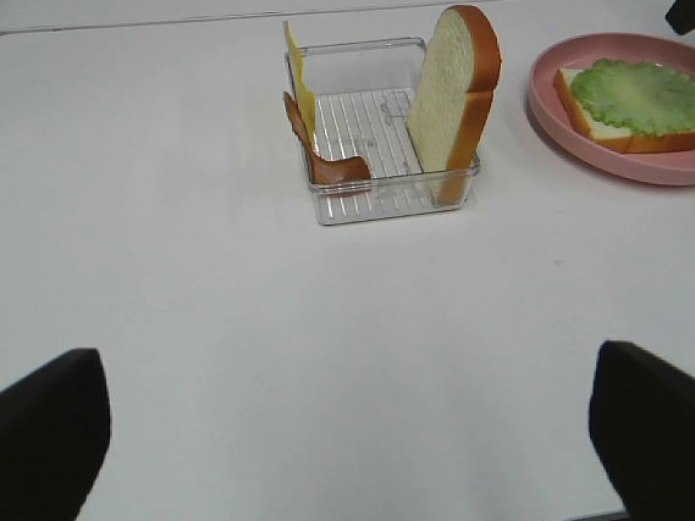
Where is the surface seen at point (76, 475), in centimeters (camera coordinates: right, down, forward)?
(-4.8, 3.8, 10.9)

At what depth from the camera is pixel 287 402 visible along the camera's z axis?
1.264ft

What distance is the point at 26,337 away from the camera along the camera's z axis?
413 mm

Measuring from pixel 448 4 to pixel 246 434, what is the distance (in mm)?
554

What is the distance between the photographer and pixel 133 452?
1.198ft

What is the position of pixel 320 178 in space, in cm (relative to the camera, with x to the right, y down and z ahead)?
(-2.1, -6.4, 47.0)

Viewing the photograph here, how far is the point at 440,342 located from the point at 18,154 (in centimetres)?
39.6

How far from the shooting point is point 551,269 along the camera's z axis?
45.5cm

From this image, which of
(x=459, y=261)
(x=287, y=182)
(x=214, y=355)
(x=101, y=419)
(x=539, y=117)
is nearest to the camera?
(x=101, y=419)

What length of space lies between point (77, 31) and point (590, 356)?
0.604 metres

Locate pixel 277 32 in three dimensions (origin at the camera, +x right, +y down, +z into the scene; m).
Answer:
(-0.077, -0.253, 0.657)

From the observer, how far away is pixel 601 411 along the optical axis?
12.0 cm

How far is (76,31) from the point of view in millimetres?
651

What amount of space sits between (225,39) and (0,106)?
230 mm

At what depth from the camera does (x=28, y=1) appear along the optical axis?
68.7 centimetres

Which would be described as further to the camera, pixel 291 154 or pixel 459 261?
pixel 291 154

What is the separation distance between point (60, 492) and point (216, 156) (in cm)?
45.0

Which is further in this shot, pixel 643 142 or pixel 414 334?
pixel 643 142

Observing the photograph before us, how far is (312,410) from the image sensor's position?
38.2cm

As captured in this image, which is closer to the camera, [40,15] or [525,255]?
[525,255]

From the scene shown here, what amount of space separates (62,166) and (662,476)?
52.4cm

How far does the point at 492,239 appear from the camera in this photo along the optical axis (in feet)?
1.550

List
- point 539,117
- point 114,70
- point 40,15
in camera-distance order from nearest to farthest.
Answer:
point 539,117 < point 114,70 < point 40,15
